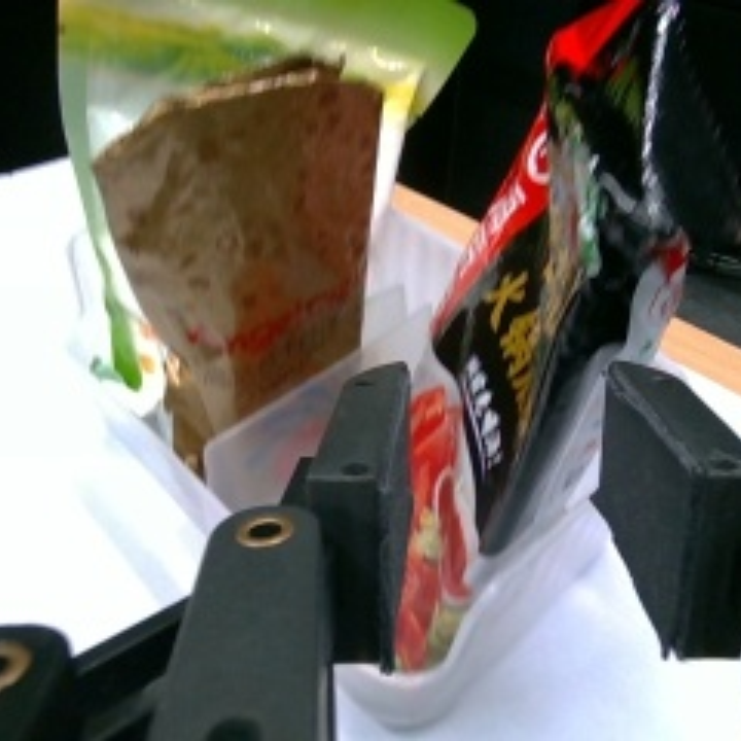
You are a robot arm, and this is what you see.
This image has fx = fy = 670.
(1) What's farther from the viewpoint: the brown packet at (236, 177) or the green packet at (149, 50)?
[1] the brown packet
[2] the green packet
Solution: 2
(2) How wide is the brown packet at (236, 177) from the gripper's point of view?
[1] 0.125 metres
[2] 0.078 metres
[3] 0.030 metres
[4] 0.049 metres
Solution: 2
